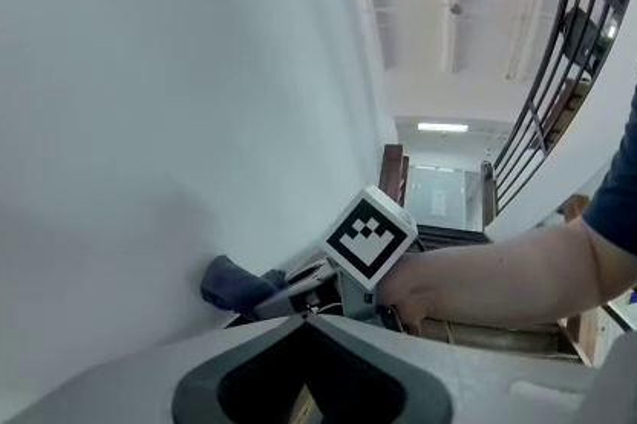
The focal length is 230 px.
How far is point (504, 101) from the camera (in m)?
3.359
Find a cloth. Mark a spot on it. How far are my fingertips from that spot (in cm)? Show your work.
Where the fingertips would meet: pixel (327, 310), depth ≈ 11.0 cm
Cloth: pixel (228, 287), depth ≈ 25.0 cm
Ahead = object depth − fingertip depth = 25.0 − 11.0 = 14.0 cm
Right of the fingertips ≈ -10.3 cm
Down from the fingertips ≈ 4.2 cm
Straight-line distance = √(ahead² + right² + down²) = √(14.0² + (-10.3)² + 4.2²) = 17.9 cm
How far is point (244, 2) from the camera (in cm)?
26.3
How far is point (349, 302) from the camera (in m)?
0.201
